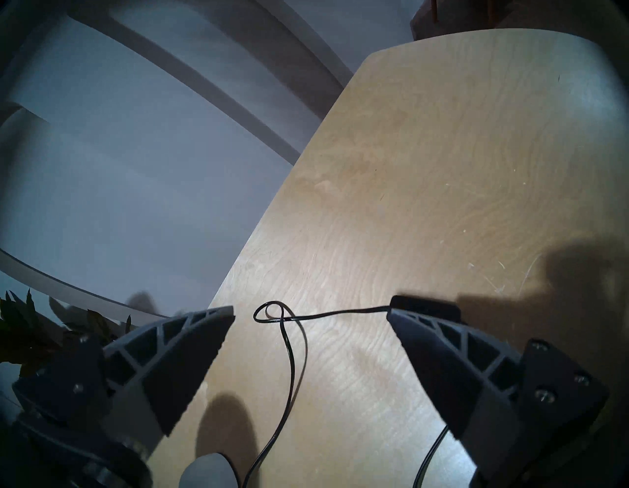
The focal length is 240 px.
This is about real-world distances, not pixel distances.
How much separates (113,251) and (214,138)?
89.6 cm

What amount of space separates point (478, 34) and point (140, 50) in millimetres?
1672

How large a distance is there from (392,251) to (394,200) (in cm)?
6.5

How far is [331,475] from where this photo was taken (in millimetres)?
193

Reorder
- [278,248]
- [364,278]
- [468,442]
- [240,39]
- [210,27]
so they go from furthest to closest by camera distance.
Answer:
[240,39] > [210,27] > [278,248] > [364,278] > [468,442]

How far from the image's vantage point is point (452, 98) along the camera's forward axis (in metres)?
0.271

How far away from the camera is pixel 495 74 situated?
0.234 metres

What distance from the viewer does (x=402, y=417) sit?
17.9 centimetres

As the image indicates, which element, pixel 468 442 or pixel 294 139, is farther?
pixel 294 139

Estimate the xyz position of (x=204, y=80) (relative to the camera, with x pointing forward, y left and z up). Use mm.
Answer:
(1328, 655, 987)

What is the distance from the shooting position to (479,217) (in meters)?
0.200

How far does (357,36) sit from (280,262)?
199.6 centimetres

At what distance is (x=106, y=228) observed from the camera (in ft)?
3.998

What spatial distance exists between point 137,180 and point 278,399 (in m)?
1.374

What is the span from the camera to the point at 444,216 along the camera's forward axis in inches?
8.89

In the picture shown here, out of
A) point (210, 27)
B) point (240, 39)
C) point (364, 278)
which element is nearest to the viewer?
point (364, 278)

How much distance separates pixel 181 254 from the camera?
1485mm

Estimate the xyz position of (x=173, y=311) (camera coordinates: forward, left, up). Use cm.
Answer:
(155.1, 93.7, -47.3)

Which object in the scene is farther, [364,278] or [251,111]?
[251,111]

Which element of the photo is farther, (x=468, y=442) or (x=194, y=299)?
(x=194, y=299)

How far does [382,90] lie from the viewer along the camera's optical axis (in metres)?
0.383

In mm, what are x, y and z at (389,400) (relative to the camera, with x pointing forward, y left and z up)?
(193, -68, -138)

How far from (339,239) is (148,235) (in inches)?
57.03
